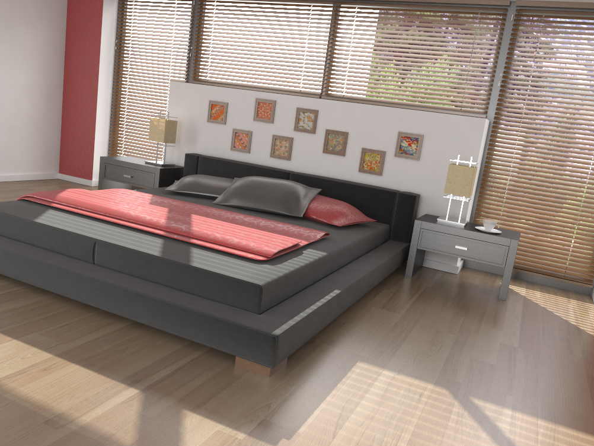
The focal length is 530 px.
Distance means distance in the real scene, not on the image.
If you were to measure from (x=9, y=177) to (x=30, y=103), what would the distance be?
0.79m

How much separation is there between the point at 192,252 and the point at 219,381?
2.46ft

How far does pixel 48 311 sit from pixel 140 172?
8.20 feet

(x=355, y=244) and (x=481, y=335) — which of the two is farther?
(x=355, y=244)

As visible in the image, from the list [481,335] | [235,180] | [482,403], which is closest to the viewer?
[482,403]

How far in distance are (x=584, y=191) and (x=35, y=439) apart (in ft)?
12.9

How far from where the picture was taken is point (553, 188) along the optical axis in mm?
4061

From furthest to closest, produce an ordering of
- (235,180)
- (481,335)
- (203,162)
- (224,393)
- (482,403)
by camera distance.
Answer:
(203,162) → (235,180) → (481,335) → (482,403) → (224,393)

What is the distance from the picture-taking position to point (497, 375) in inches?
93.4

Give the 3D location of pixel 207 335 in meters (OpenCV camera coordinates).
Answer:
(-0.36, 0.46, 2.14)

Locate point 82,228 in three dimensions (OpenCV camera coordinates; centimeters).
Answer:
(-110, 3, 271)

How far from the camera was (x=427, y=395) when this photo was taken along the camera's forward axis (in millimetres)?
2099

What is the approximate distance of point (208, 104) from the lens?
15.9 ft

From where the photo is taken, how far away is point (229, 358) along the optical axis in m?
2.19

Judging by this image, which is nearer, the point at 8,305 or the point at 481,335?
the point at 8,305

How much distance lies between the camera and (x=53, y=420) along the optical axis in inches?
64.0

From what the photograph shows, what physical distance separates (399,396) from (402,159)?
246cm

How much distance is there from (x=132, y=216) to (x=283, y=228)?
88cm

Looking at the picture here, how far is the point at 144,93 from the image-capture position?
551 centimetres

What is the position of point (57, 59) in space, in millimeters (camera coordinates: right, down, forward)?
(-2544, -1733, 5583)

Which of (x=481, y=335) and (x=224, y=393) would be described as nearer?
(x=224, y=393)

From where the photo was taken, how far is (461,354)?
8.39ft

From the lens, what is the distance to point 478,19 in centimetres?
407
